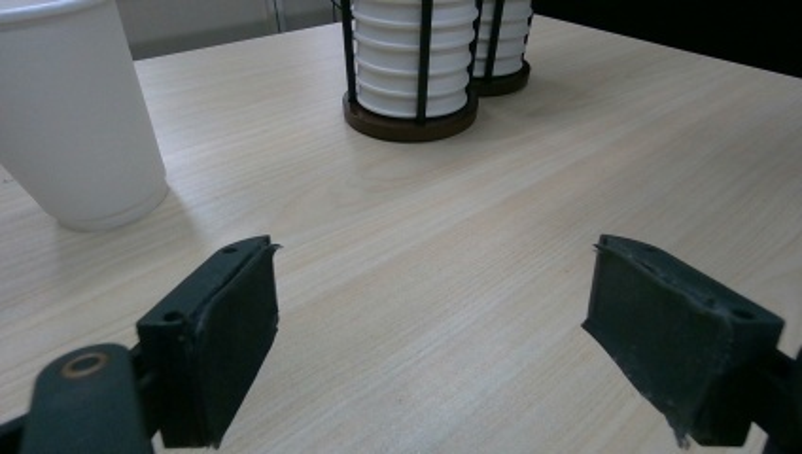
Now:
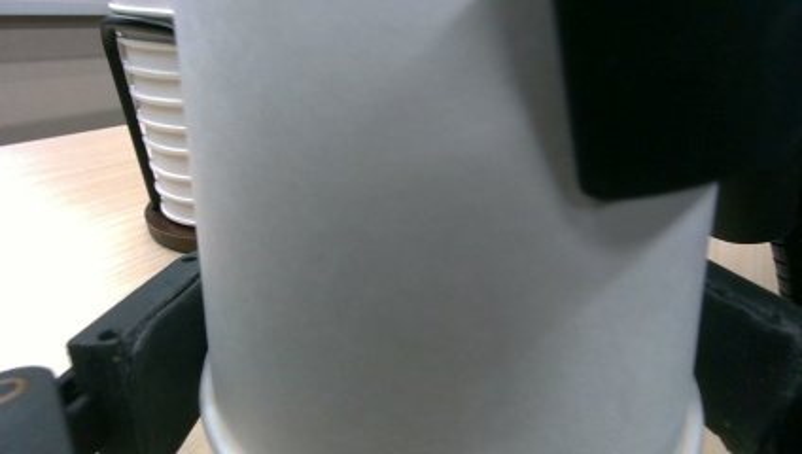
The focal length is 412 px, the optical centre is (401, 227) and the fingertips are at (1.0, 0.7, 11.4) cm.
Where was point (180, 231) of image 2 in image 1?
[374, 119]
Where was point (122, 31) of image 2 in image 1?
out of view
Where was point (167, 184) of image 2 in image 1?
[373, 77]
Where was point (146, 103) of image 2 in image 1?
[367, 0]
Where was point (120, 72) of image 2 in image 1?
out of view
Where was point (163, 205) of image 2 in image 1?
[360, 97]
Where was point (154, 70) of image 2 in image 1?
out of view
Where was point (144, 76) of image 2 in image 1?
out of view
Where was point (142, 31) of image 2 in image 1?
out of view
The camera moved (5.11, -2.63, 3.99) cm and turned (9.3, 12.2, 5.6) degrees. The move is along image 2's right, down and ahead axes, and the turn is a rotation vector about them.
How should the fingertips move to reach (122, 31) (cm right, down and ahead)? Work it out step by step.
Match in image 1: out of view, so can't triangulate
Depth by eye ≈ 20.7 cm
Right of the camera ≈ -14.2 cm
Down from the camera ≈ -10.0 cm
Offset = (right, down, depth) − fingertips = (-14.2, -10.0, 20.7) − (1.0, 0.7, 11.4) = (-15.2, -10.7, 9.3) cm
Between the fingers? no
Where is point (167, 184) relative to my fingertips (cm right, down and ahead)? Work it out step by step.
Match in image 1: (373, 77)
Lens distortion: small
With the camera's turn undone = (373, 77) rotated by (-9.3, -12.2, -5.6) degrees = (274, 152)
Shift in x = 274 − 167 = 107 px
Pixels from centre = 274 − 401 = -127 px
Depth = (focal length × move right − pixels from centre × move ahead) ÷ shift = (412 × 5.11 − (-127) × 3.99) ÷ 107 = (2105.32 − (-506.73)) ÷ 107 = 2612.05 ÷ 107 = 24.4 cm
Right of the camera = (x − centre x) × depth ÷ focal length = (167 − 401) × 24.4 ÷ 412 = -13.9 cm
Down from the camera = (y − centre y) × depth ÷ focal length = (184 − 227) × 24.4 ÷ 412 = -2.5 cm
Offset = (right, down, depth) − fingertips = (-13.9, -2.5, 24.4) − (1.0, 0.7, 11.4) = (-14.9, -3.2, 13.0) cm
Between the fingers? no
